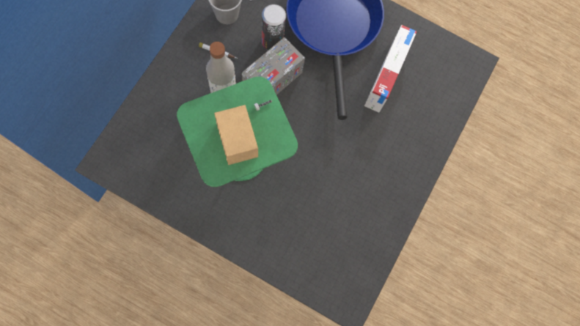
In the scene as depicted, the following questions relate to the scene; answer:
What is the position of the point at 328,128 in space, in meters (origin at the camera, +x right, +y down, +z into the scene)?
(0.093, -0.082, 1.317)

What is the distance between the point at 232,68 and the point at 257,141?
18.3 cm

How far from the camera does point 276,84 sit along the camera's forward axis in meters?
1.264

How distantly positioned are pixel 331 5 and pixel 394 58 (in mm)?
245

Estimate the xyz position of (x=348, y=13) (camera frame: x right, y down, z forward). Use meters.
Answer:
(0.148, -0.378, 1.397)

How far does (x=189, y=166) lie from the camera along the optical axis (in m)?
1.273

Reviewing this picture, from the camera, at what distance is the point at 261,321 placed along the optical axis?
2.097 m

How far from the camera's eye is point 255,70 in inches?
49.39

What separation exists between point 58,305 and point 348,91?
1432mm

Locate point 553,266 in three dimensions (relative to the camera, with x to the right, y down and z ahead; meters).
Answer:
(1.066, 0.417, 2.217)

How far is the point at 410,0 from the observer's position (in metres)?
2.503

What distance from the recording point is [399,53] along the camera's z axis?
1.274 m

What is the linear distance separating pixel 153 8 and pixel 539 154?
1.666m

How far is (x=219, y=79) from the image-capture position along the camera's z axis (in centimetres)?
118.0

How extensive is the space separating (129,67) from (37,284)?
36.42 inches

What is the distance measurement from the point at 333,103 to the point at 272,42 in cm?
20.5

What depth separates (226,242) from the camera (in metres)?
1.232

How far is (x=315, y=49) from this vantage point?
4.332ft

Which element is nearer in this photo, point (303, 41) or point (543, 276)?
point (303, 41)
